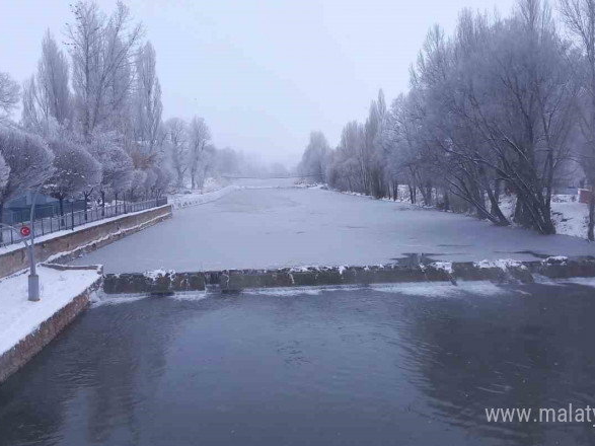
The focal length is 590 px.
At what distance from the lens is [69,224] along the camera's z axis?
932 inches

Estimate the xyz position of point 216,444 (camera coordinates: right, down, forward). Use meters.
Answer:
(-1.05, 2.88, 7.74)

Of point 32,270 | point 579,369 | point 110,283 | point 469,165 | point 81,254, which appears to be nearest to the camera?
point 579,369

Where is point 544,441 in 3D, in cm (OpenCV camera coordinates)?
(323, 285, 766)

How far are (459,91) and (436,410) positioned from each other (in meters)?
22.3

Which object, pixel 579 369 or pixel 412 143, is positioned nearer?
pixel 579 369

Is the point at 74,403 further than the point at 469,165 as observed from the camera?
No

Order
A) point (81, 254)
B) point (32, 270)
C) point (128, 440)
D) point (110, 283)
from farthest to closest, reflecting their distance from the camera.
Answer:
point (81, 254), point (110, 283), point (32, 270), point (128, 440)

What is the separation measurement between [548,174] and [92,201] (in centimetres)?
2734

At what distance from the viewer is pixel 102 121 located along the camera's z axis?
35226 mm

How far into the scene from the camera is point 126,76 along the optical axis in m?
36.9

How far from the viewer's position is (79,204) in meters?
36.5

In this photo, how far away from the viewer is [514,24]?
27506mm

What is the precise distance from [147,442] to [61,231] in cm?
1586

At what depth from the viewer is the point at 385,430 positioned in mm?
8085

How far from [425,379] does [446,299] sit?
21.1ft

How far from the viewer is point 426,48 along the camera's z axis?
40226mm

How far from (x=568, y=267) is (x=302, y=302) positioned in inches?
363

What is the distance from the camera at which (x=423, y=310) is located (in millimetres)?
14896

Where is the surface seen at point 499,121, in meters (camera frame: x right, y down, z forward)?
(9.50, -4.80, 27.71)

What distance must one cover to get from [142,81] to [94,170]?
3249 cm

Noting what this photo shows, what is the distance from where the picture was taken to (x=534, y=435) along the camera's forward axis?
308 inches
